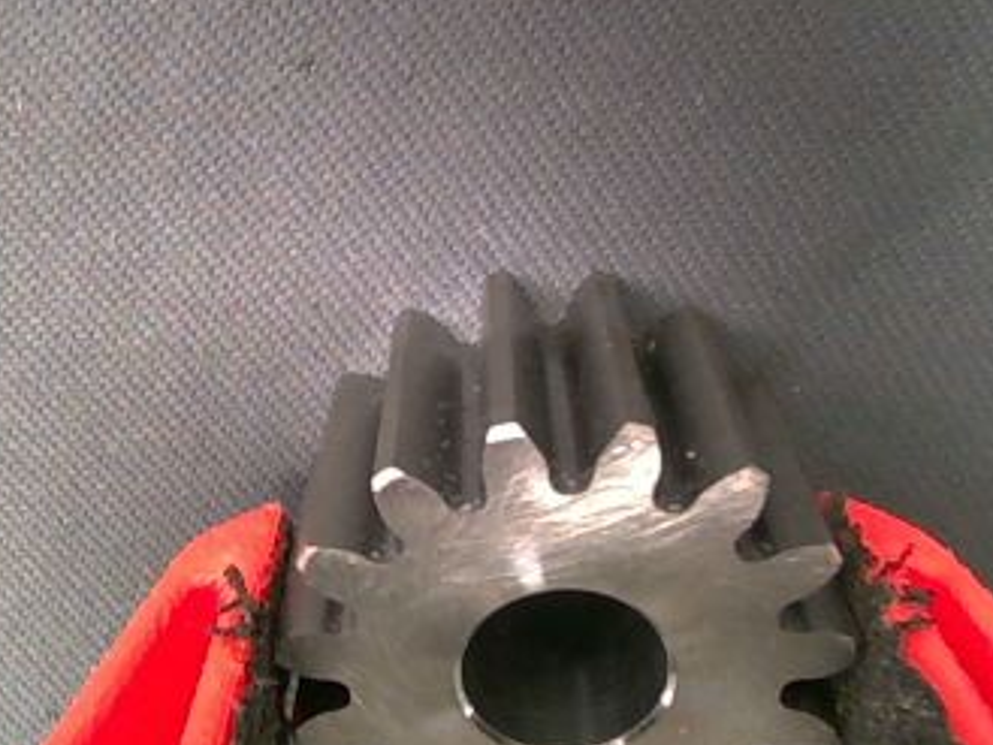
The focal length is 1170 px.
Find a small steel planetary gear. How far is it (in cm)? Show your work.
Position in the image: (568, 559)
Edges: (299, 535), (845, 617)
Apparent size = √((845 − 299)² + (617 − 535)²) = 552 px
Real size ≈ 3.9 cm
Depth = focal length × real size / apparent size = 1170 × 3.9 / 552 = 8.3 cm
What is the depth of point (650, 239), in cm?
9.4
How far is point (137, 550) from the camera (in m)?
0.108
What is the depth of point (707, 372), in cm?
8.8
